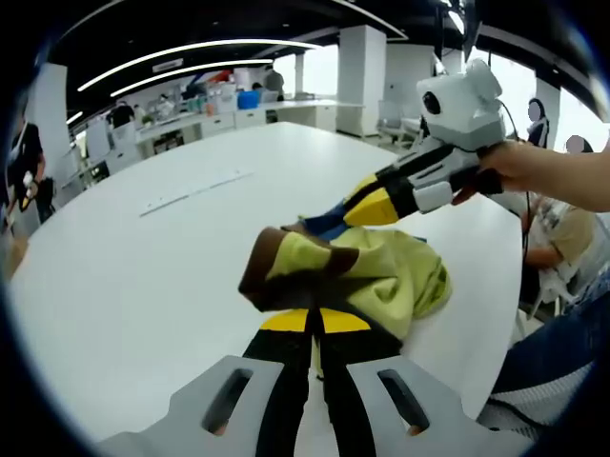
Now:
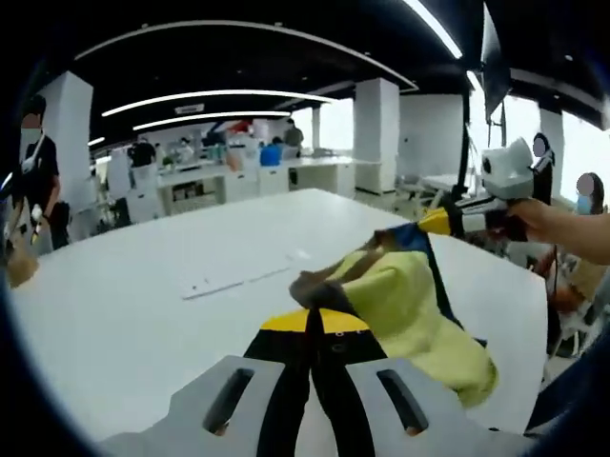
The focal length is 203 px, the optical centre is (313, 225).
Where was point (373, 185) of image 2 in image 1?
[355, 127]
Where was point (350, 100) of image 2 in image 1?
[335, 46]
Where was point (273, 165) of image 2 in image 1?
[250, 108]
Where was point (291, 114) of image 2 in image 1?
[273, 61]
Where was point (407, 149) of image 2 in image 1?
[392, 95]
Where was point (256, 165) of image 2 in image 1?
[233, 109]
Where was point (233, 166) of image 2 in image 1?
[210, 112]
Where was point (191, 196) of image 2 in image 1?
[171, 148]
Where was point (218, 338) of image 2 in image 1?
[159, 238]
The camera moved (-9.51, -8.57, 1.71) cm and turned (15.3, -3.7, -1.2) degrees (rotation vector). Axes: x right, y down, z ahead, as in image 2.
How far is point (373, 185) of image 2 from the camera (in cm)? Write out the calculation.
Match in image 1: (355, 127)
Lens distortion: too large to triangulate
Depth ~ 385.8 cm
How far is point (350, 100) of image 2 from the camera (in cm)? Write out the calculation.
Match in image 1: (335, 46)
Lens distortion: too large to triangulate
Depth ~ 440.6 cm
